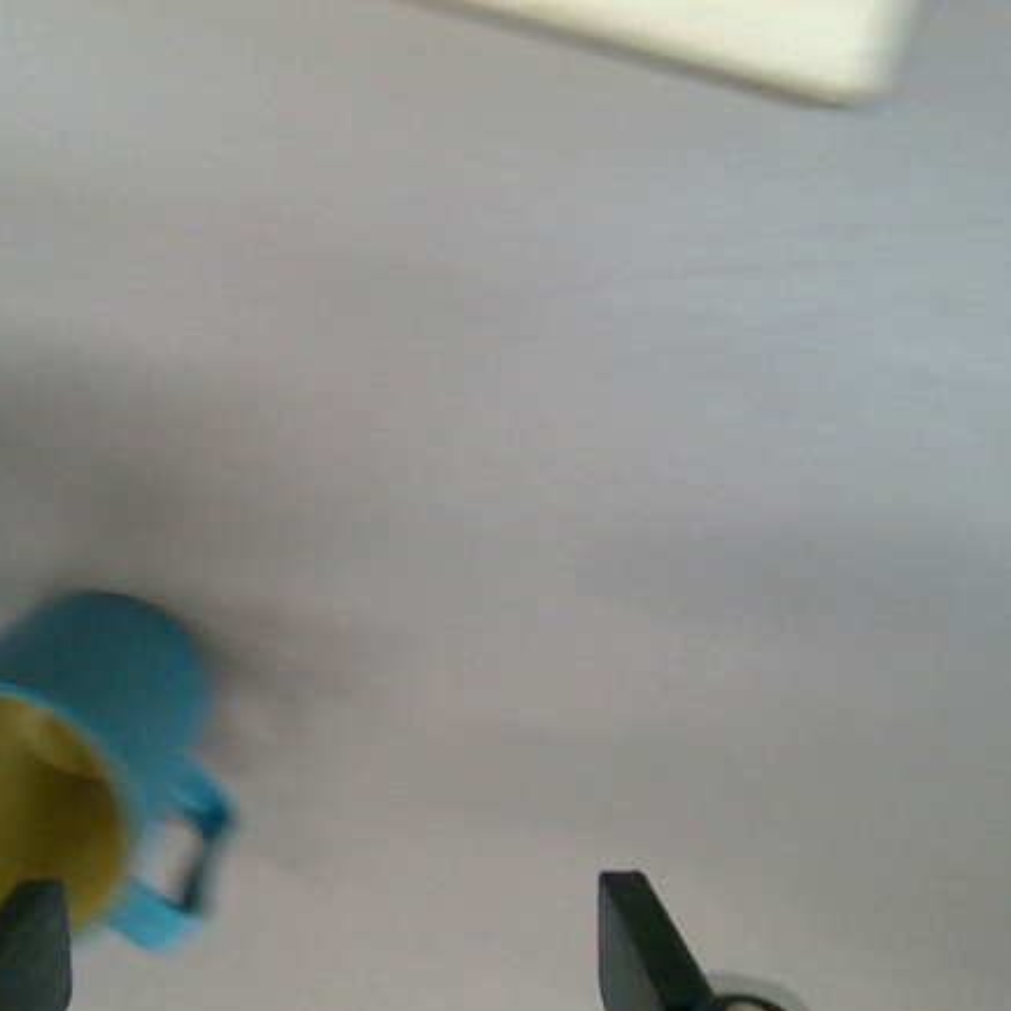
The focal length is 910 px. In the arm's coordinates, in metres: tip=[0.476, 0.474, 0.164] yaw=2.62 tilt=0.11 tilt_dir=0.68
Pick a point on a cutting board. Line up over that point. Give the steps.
Cutting board: at (832, 52)
Spot straight below the gripper: (379, 626)
Offset right in the image ≈ 0.142 m
Offset up in the image ≈ 0.187 m
Image right, in the arm's axes = (cos(yaw), sin(yaw)) = (cos(2.62), sin(2.62)) = (-0.867, 0.498)
Image up, in the arm's axes = (-sin(yaw), cos(yaw)) = (-0.498, -0.867)
Move = offset right * image right + offset up * image up = 0.142 * (-0.867, 0.498) + 0.187 * (-0.498, -0.867) = (-0.216, -0.091) m
New position = tip + move = (0.476, 0.474) + (-0.216, -0.091) = (0.260, 0.383) m
Distance to move = sqrt((-0.216)^2 + (-0.091)^2) = 0.234 m
Lined up before the move (within 0.02 m)? 0.234 >= 0.02, so no
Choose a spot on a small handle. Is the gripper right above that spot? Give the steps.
Small handle: at (147, 918)
Spot straight below the gripper: (379, 626)
Offset right in the image ≈ -0.076 m
Offset up in the image ≈ -0.089 m
Image right, in the arm's axes = (cos(yaw), sin(yaw)) = (cos(2.62), sin(2.62)) = (-0.867, 0.498)
Image up, in the arm's axes = (-sin(yaw), cos(yaw)) = (-0.498, -0.867)
Move = offset right * image right + offset up * image up = -0.076 * (-0.867, 0.498) + (-0.089) * (-0.498, -0.867) = (0.110, 0.039) m
New position = tip + move = (0.476, 0.474) + (0.110, 0.039) = (0.586, 0.513) m
Distance to move = sqrt(0.110^2 + 0.039^2) = 0.117 m
Lined up (within 0.02 m)? 0.117 >= 0.02, so no
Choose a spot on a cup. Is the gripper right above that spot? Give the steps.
Cup: at (40, 758)
Spot straight below the gripper: (379, 626)
Offset right in the image ≈ -0.120 m
Offset up in the image ≈ -0.044 m
Image right, in the arm's axes = (cos(yaw), sin(yaw)) = (cos(2.62), sin(2.62)) = (-0.867, 0.498)
Image up, in the arm's axes = (-sin(yaw), cos(yaw)) = (-0.498, -0.867)
Move = offset right * image right + offset up * image up = -0.120 * (-0.867, 0.498) + (-0.044) * (-0.498, -0.867) = (0.126, -0.022) m
New position = tip + move = (0.476, 0.474) + (0.126, -0.022) = (0.602, 0.452) m
Distance to move = sqrt(0.126^2 + (-0.022)^2) = 0.128 m
Lined up (within 0.02 m)? 0.128 >= 0.02, so no
